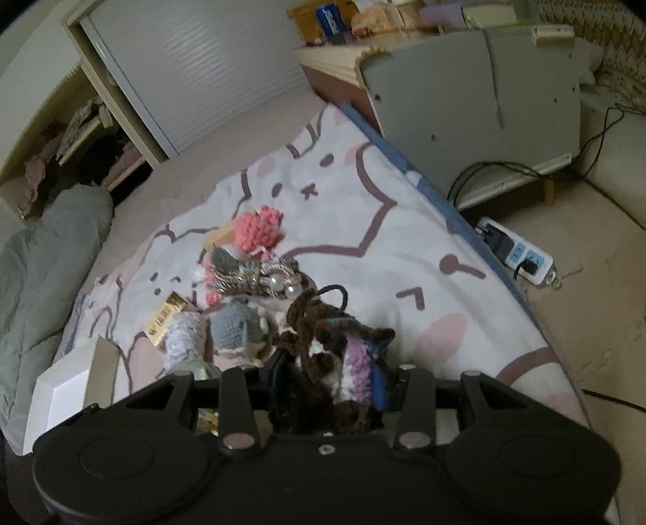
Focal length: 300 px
<question>Distance of point (x=436, y=55) from the lens?
[A] 0.270 metres
[B] 0.143 metres</question>
<answer>A</answer>
<question>Give me the depth of point (x=393, y=236).
[A] 0.392 metres
[B] 0.273 metres
[C] 0.561 metres</question>
<answer>B</answer>
<question>Which of the two, point (x=123, y=200) or point (x=225, y=169), is further from the camera?
[A] point (x=123, y=200)
[B] point (x=225, y=169)</question>
<answer>A</answer>
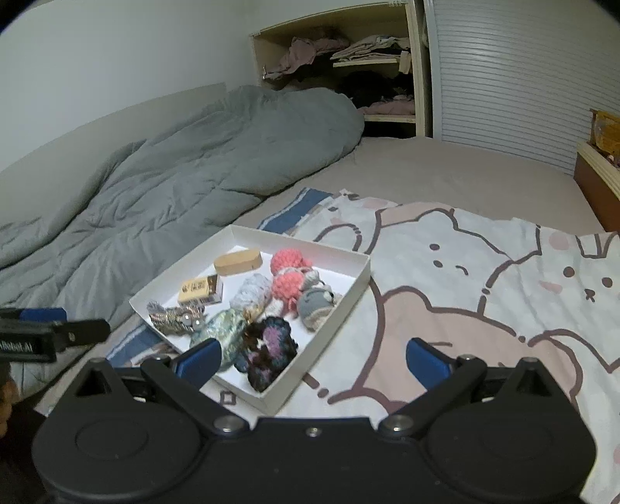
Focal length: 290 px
<question>Distance of point (x=442, y=390) from the lens?
[A] 0.213 metres
[B] 0.037 metres
[C] 0.119 metres
[D] 0.067 metres</question>
<answer>D</answer>
<question>Give me the depth of point (x=239, y=254).
[A] 1.034 metres
[B] 0.530 metres</question>
<answer>B</answer>
<question>Which of the two, point (x=377, y=368) or point (x=381, y=181), is further from the camera?
[A] point (x=377, y=368)
[B] point (x=381, y=181)</question>
<answer>B</answer>
